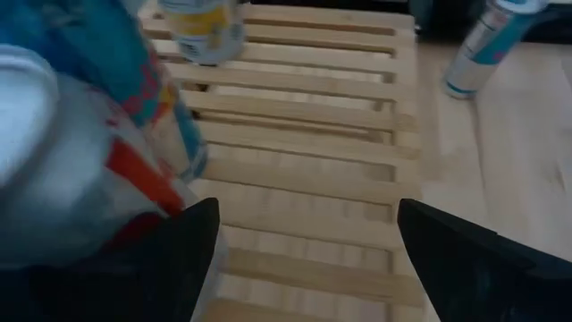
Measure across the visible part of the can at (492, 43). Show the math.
Actual size ≈ 4.9 cm
Endpoints: (473, 28), (505, 54)
Size in pixels = √((505 − 473)² + (54 − 28)²) = 41 px
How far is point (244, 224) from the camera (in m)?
0.170
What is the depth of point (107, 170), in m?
0.068
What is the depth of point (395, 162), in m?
0.184
